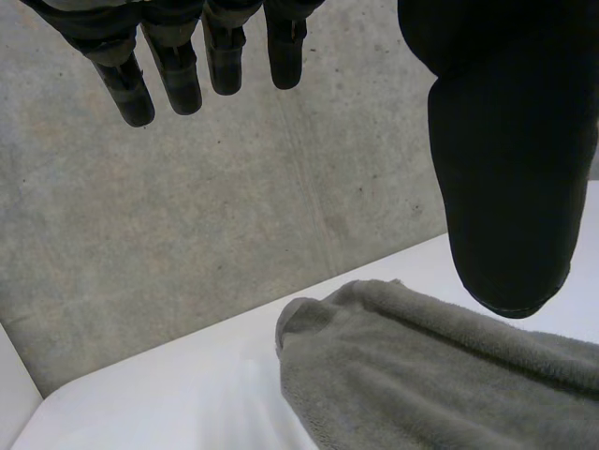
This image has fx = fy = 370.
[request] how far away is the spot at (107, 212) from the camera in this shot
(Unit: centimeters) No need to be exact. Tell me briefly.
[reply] The distance between the lens and the spot at (107, 212) is 62 centimeters.
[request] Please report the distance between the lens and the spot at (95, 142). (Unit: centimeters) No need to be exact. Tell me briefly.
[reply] Relative to the camera, the spot at (95, 142) sits at a depth of 60 centimeters.
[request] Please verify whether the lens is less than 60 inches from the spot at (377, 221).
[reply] yes
